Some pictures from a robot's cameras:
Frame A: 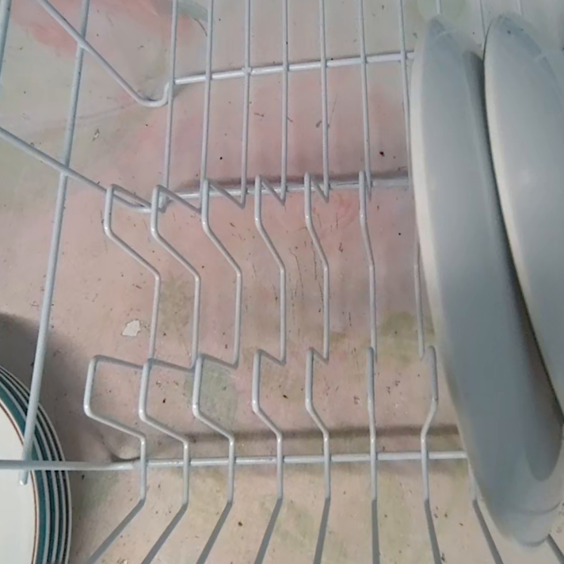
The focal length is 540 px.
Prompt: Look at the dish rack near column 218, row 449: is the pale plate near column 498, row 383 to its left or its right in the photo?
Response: right

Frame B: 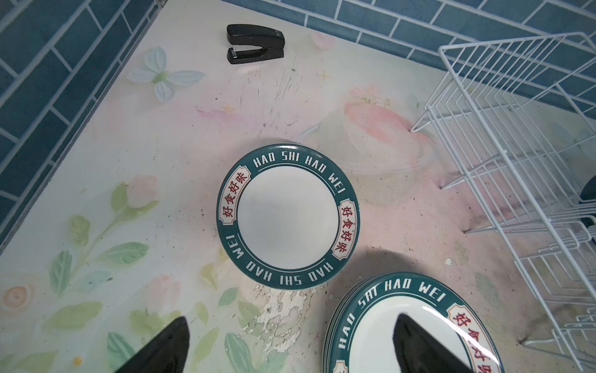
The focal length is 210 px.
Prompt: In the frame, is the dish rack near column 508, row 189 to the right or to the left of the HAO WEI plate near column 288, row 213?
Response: right

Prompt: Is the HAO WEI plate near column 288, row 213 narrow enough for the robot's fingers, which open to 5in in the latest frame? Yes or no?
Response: no

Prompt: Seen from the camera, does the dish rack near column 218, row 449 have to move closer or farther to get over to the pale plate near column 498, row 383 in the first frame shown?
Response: closer

